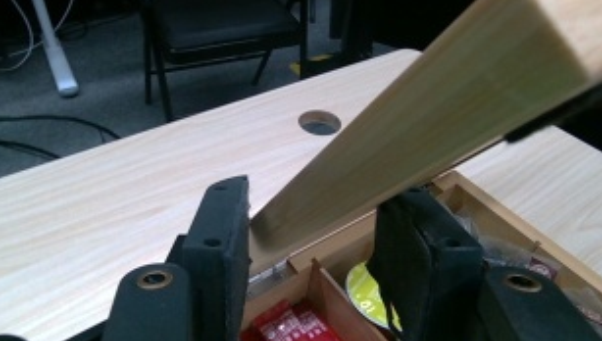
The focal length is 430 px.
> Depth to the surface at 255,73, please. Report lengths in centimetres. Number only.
180.1
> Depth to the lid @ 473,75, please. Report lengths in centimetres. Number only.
5.1
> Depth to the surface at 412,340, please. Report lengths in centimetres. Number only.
8.1
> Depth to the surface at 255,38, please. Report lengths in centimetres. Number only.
116.2
